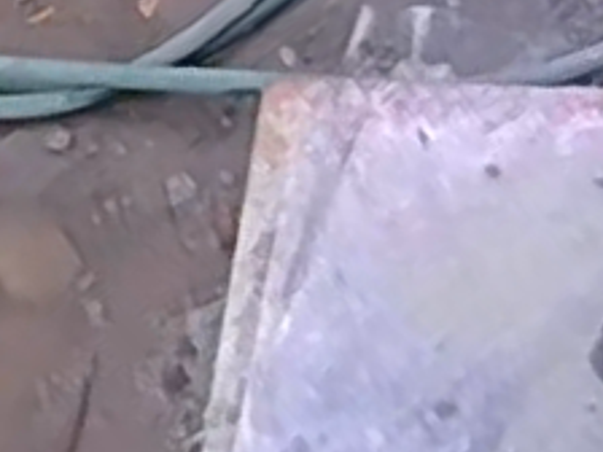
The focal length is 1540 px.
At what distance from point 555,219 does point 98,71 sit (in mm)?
349

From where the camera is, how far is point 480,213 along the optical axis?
3.152 feet

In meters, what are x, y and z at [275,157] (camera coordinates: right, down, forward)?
(-0.016, -0.045, 1.011)

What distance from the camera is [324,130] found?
101.0 centimetres

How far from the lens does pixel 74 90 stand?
43.86 inches

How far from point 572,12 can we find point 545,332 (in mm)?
281

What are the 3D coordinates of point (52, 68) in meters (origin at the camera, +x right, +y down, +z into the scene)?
(-0.173, -0.111, 1.104)

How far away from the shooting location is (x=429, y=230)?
965mm

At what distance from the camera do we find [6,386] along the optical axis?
1.049m

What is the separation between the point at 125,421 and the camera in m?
1.021

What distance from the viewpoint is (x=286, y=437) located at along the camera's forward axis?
92.4 centimetres

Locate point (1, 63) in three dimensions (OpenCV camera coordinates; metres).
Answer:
(-0.210, -0.115, 1.113)

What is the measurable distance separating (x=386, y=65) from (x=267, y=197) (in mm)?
165

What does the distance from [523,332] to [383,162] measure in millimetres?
149

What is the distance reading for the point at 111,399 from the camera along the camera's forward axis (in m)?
1.029

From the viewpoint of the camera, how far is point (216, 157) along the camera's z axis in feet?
3.601
